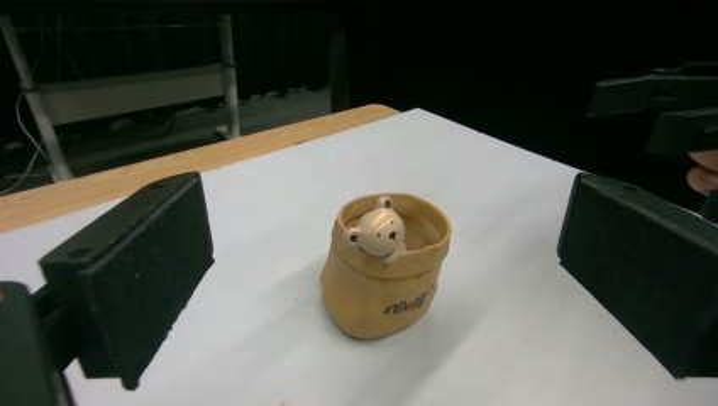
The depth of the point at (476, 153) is 54.0 cm.
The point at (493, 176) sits 48.0 cm from the camera.
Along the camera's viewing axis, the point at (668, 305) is 6.6 cm out.
